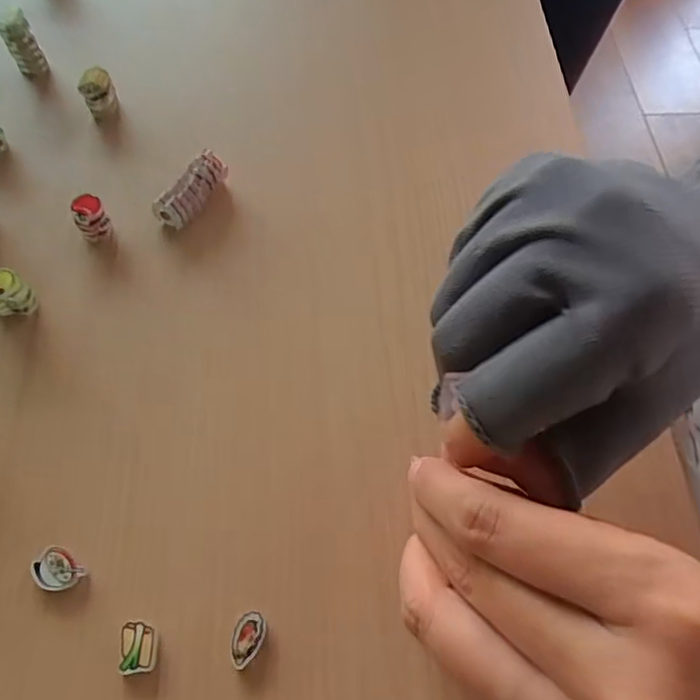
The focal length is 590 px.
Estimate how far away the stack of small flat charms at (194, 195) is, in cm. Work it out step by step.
Opposite edges: (220, 159), (161, 222)
Real size ≈ 3.7 cm
Size in the image = √((220 - 161)² + (222 - 159)²) = 86 px
Distance from the camera = focal length × real size / size in the image = 590 × 3.7 / 86 = 25.4 cm
